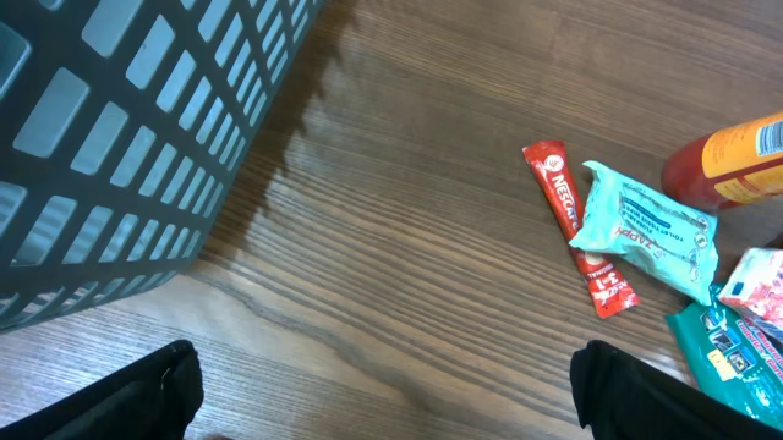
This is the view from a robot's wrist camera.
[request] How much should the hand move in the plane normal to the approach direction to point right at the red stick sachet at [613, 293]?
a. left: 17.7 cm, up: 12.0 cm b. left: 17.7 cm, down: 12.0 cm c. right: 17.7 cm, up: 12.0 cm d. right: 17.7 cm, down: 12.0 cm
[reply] d. right: 17.7 cm, down: 12.0 cm
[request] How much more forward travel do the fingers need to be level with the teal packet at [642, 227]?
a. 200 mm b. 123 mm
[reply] a. 200 mm
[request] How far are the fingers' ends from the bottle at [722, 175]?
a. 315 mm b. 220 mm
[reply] a. 315 mm
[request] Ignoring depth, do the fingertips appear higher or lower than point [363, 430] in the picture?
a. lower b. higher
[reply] b. higher
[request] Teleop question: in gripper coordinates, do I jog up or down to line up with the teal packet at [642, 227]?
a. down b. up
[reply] a. down
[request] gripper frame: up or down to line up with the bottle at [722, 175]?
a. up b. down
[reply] b. down
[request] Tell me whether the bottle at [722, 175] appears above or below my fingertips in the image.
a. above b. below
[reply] a. above
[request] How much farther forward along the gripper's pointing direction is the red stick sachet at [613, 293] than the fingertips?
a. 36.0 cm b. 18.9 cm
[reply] b. 18.9 cm
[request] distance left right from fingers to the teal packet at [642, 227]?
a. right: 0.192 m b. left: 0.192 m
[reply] a. right: 0.192 m
